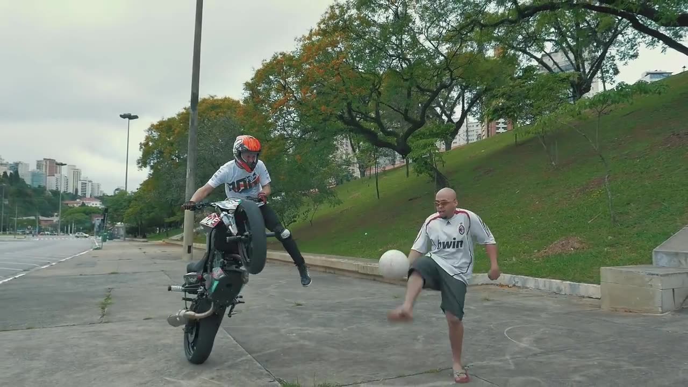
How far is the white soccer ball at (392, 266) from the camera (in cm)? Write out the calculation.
Endpoints: (378, 264), (409, 264)
Physical size ≈ 26.6 cm
Size in pixels = 409 − 378 = 31 px
Focal length ≈ 500 px
Depth = focal length × physical size / size in pixels = 500 × 26.6 / 31 = 429.0 cm
